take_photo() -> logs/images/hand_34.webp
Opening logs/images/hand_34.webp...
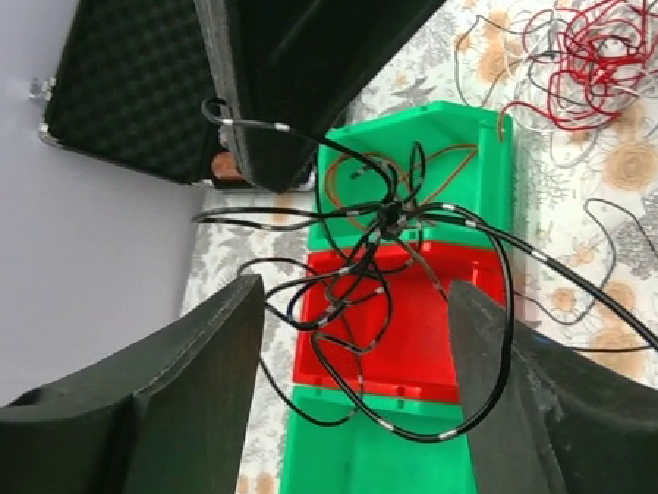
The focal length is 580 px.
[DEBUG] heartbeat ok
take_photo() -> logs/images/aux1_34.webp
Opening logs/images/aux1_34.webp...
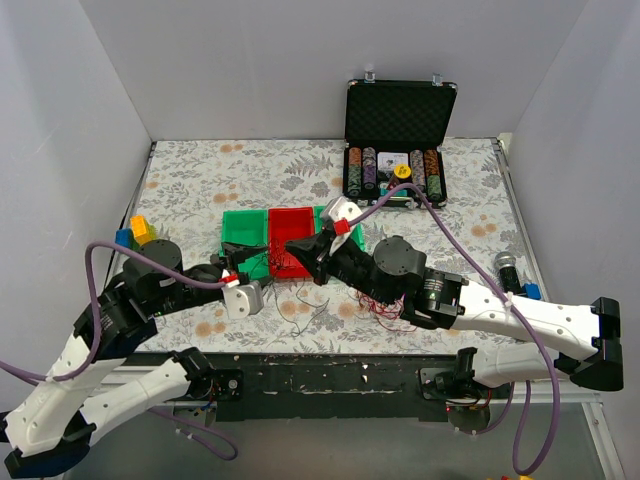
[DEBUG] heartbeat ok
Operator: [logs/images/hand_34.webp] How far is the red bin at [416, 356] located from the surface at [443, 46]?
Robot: Straight line: 32.0 cm.
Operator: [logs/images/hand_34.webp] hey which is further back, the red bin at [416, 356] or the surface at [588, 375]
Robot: The red bin at [416, 356], I'd say.
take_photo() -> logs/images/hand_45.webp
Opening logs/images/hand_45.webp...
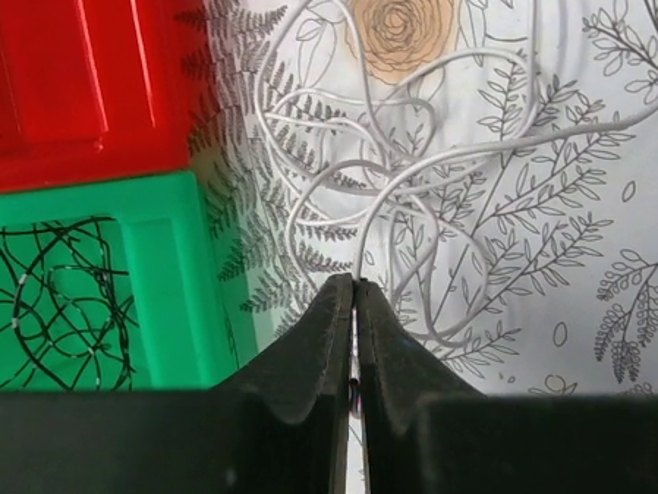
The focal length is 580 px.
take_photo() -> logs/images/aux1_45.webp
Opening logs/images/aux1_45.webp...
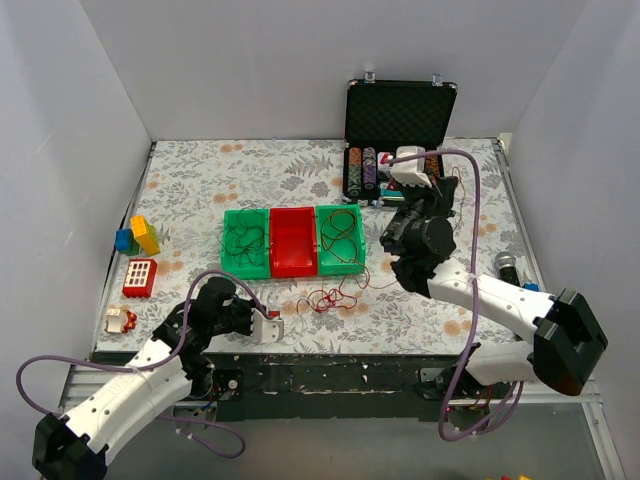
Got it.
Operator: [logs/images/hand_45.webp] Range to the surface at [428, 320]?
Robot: That's 19.4 cm.
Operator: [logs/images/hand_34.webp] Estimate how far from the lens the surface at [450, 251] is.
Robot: Maybe 45.1 cm.
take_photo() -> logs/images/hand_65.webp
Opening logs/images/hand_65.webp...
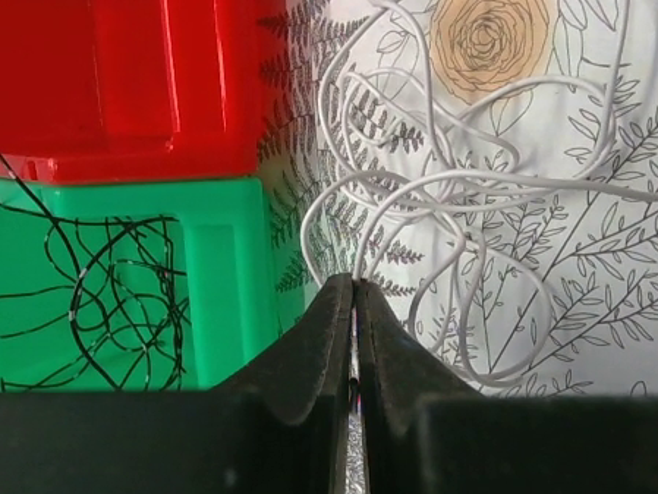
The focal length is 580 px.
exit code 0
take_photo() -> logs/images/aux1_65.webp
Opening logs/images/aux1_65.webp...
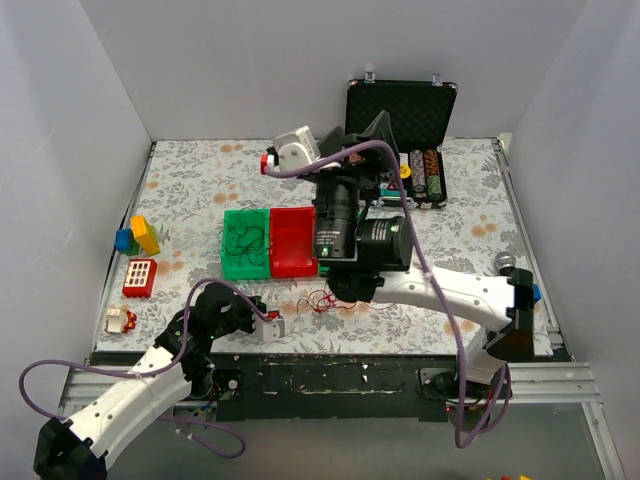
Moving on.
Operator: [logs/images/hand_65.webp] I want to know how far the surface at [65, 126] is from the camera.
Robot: About 31.5 cm.
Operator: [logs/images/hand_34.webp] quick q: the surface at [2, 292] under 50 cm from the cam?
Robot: No
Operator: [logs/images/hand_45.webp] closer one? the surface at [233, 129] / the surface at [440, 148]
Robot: It's the surface at [440, 148].
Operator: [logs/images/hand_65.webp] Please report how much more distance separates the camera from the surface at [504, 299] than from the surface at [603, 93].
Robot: The gap is 3.2 cm.
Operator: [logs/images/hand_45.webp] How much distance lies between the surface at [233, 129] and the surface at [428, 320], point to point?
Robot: approx 10.5 cm
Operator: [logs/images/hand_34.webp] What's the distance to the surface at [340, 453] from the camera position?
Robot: 54.7 cm.
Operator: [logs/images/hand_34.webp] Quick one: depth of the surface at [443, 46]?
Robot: Around 58.9 cm.
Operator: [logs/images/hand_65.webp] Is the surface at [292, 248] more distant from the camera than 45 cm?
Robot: No
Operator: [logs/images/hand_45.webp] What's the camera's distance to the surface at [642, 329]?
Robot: Close to 15.2 cm.
